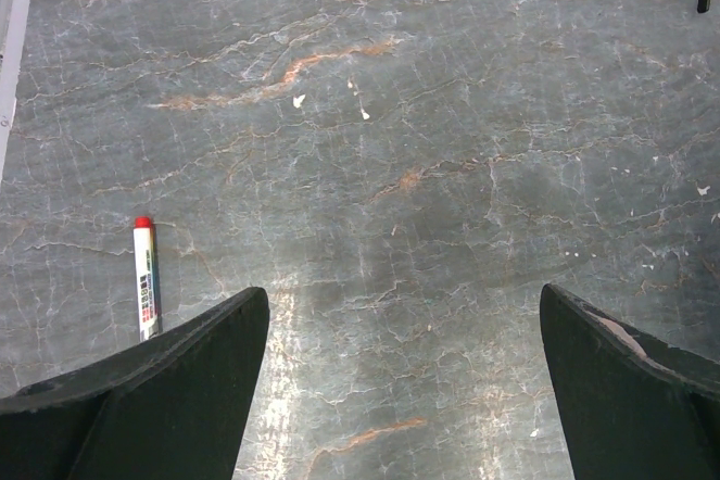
1. Should you shift left or right to be lined up with the red-and-white marker?
It's left for the red-and-white marker.
2. The red-and-white marker is how far from the camera? Roughly is fine.
The depth is 30 centimeters.
